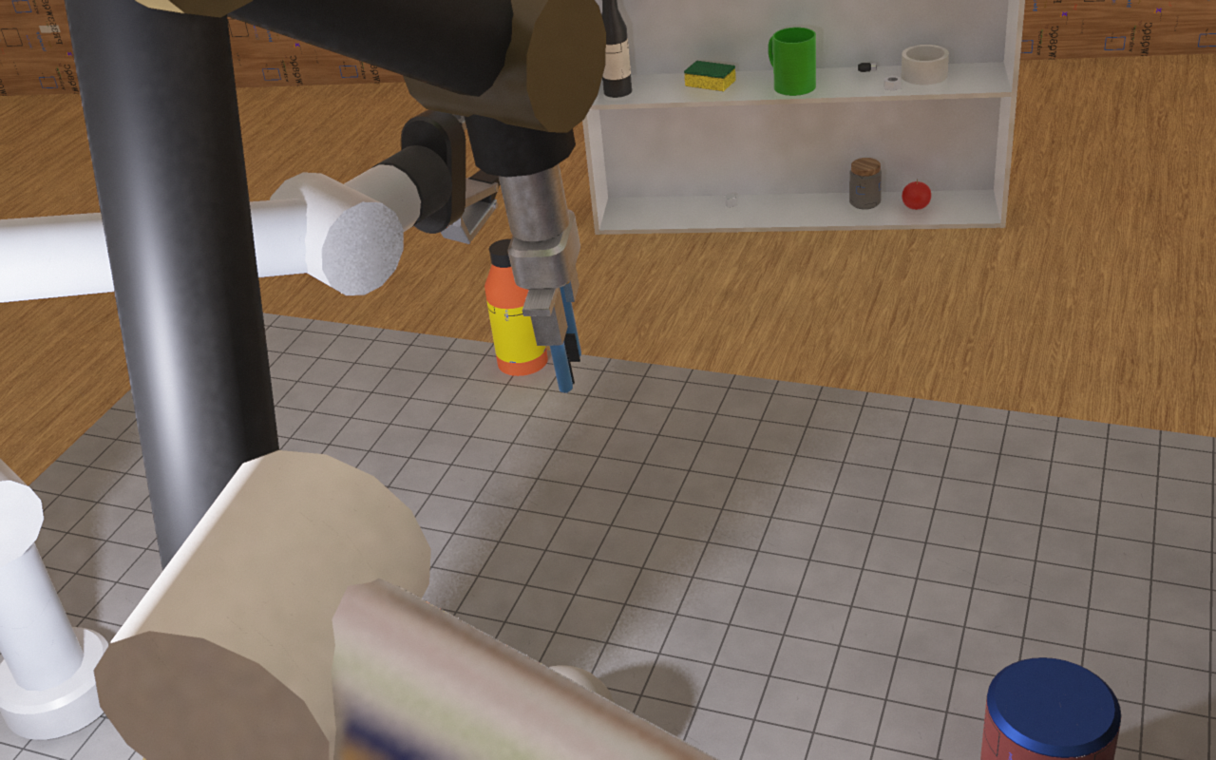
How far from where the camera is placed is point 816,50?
9.345 feet

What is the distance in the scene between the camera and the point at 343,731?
0.471 meters

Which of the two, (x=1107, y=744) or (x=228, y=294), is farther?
(x=1107, y=744)

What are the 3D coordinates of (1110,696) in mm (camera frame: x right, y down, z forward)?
(288, 182, 784)

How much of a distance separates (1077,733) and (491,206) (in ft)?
1.909

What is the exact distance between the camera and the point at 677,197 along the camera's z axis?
10.121 feet

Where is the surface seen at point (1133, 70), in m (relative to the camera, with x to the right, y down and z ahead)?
(1.321, -0.777, 3.434)

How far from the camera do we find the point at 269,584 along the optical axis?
1.558 ft

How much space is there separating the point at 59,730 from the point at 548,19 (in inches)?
23.82

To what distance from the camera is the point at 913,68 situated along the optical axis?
9.006 feet

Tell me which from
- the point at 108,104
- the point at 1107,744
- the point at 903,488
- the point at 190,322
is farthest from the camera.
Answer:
the point at 903,488

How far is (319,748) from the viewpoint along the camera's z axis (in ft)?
1.544

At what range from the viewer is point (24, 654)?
3.108 feet

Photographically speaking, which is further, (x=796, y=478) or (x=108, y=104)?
(x=796, y=478)

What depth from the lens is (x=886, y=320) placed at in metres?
2.620

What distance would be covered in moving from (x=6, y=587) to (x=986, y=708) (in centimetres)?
63.6

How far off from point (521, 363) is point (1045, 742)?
0.656 m
